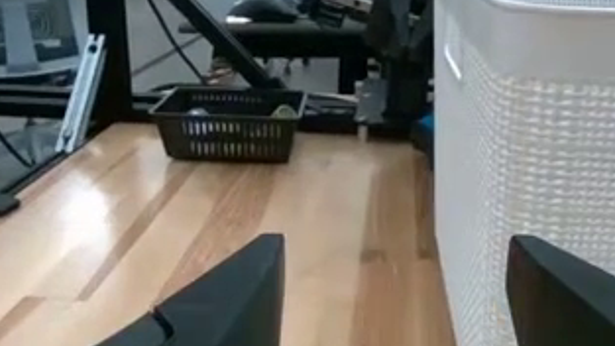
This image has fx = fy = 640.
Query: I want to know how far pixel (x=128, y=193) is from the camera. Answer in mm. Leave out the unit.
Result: 602
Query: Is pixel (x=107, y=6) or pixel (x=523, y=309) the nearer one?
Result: pixel (x=523, y=309)
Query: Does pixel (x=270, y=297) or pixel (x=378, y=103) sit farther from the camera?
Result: pixel (x=378, y=103)
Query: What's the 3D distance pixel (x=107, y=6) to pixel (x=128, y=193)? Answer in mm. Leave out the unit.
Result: 274
